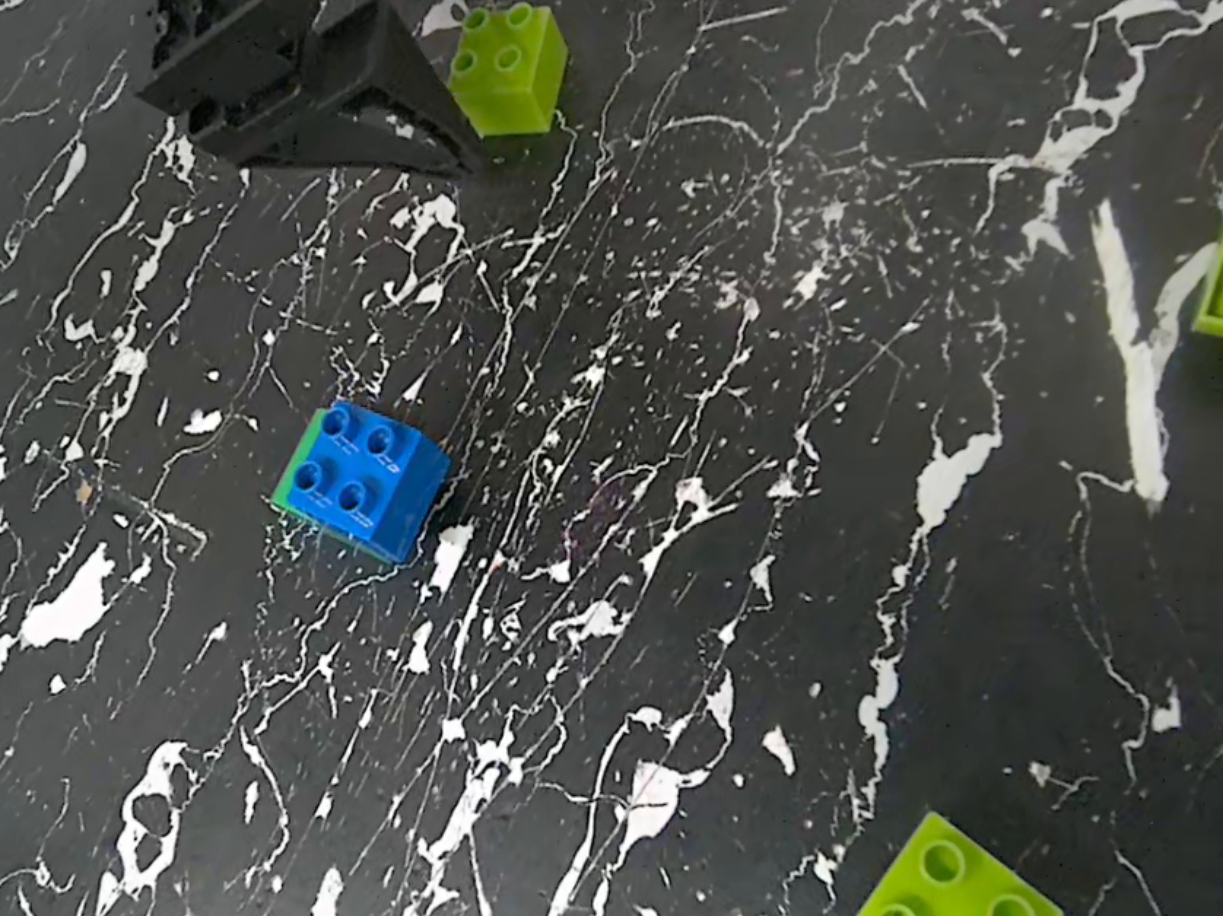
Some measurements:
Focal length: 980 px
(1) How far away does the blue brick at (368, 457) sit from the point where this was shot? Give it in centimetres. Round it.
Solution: 29
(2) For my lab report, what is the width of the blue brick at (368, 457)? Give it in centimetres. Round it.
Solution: 4
